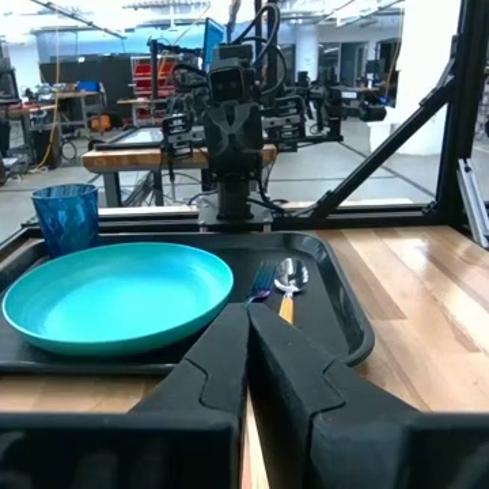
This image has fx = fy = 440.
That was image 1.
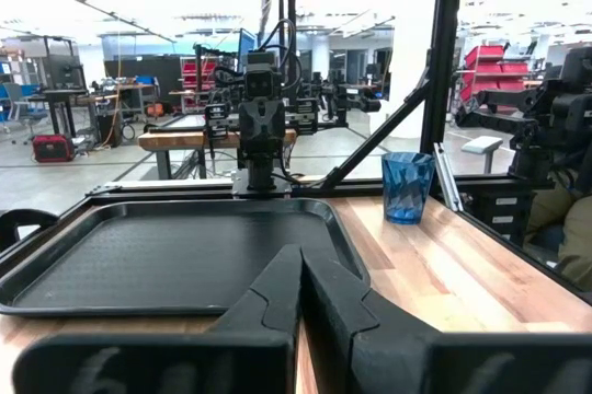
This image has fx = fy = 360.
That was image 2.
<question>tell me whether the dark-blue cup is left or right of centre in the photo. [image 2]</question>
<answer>right</answer>
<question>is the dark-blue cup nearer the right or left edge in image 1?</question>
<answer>left</answer>
